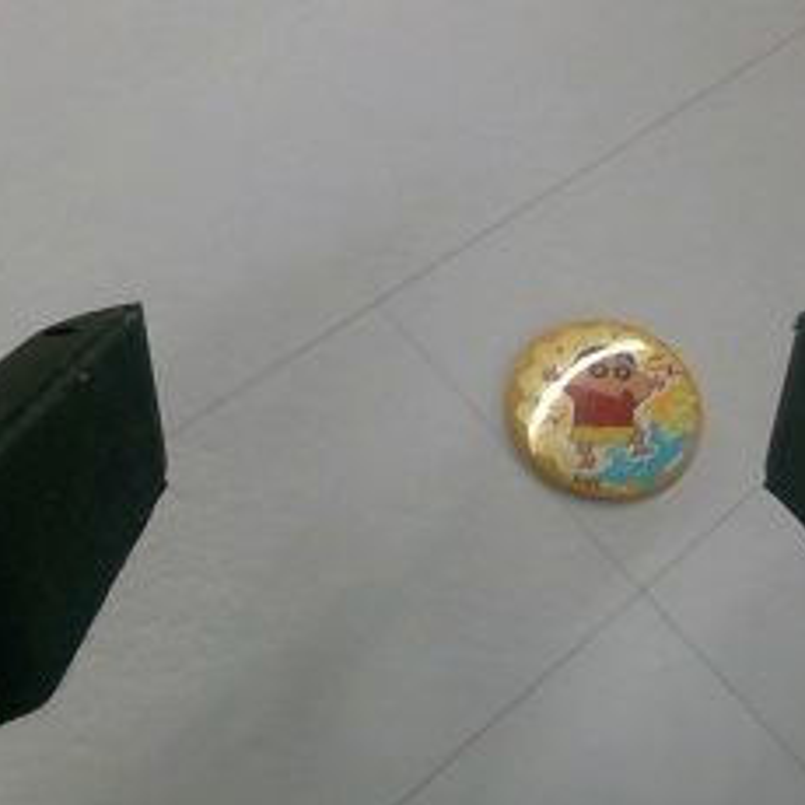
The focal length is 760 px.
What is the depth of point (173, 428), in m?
0.17
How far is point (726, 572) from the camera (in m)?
0.16
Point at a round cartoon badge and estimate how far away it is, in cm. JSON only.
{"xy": [603, 397], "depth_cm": 17.2}
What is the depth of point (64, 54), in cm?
23.3
